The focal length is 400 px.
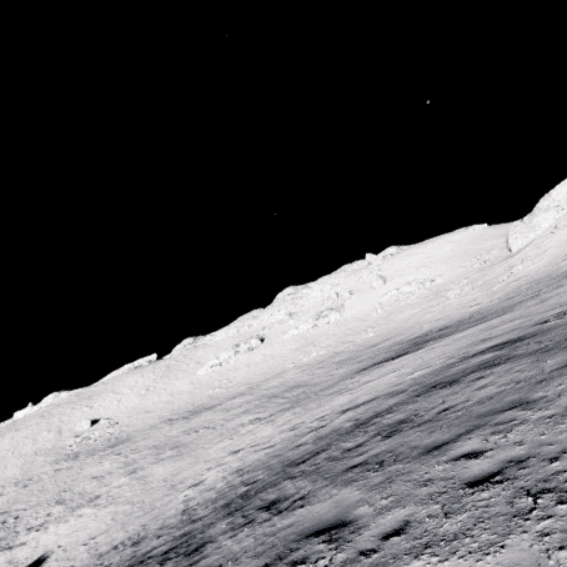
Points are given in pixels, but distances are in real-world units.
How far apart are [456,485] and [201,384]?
2553 inches

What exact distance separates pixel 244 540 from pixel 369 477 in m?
2.76

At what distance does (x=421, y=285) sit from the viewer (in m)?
63.3

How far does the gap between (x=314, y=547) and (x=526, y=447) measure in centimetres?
326

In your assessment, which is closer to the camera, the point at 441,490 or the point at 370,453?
the point at 441,490

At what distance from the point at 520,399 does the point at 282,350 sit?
6030 centimetres

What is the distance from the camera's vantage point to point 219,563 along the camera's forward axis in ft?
24.6

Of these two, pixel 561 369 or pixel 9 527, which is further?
pixel 9 527

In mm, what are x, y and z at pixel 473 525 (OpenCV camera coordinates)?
(2026, 2536, 4384)

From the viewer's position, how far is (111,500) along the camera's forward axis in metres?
31.9

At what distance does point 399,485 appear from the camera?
6.42 meters

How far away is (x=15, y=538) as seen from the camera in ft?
107

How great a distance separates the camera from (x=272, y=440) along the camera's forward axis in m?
22.8

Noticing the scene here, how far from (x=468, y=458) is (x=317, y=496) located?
10.8ft

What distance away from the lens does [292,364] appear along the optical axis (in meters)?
58.7

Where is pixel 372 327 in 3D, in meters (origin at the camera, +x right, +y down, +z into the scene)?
(13.16, 6.31, 58.51)

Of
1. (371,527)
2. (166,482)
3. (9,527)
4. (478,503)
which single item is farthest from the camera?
(9,527)

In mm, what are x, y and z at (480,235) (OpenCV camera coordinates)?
(36930, -9074, 72710)

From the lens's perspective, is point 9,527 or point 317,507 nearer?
point 317,507

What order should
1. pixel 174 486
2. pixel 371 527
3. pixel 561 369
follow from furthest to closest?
1. pixel 174 486
2. pixel 561 369
3. pixel 371 527

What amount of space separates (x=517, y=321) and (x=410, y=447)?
1506 centimetres

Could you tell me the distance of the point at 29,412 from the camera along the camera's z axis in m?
82.8

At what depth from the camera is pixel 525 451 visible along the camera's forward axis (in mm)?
5613
